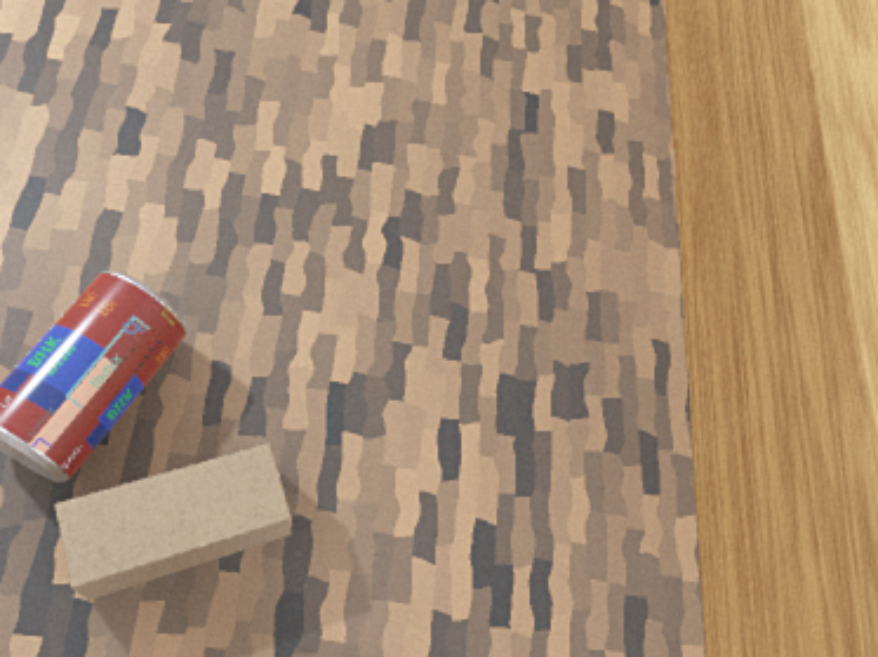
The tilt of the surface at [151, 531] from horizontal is 0°.
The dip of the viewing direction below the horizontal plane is 64°.
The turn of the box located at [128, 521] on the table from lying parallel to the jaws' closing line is 22°.
